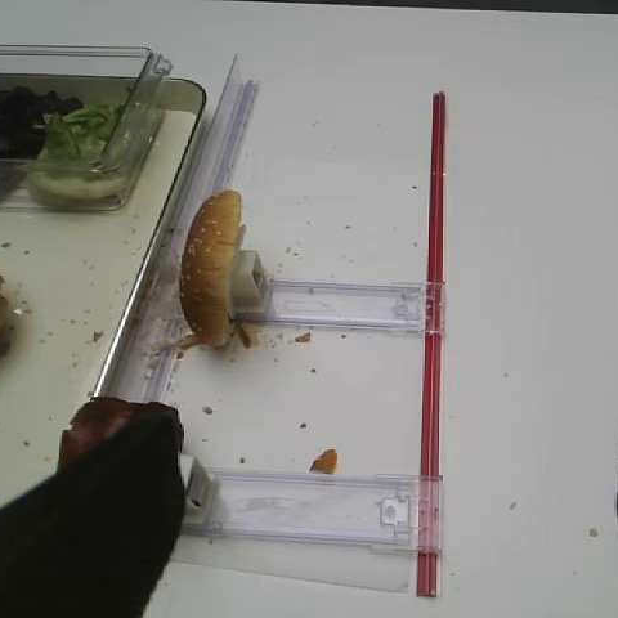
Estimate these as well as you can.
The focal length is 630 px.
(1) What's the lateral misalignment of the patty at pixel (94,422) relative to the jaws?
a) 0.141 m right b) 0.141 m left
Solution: b)
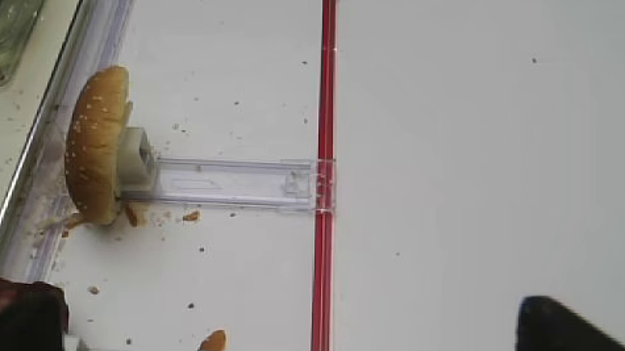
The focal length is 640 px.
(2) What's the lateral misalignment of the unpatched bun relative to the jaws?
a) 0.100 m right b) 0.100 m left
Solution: b)
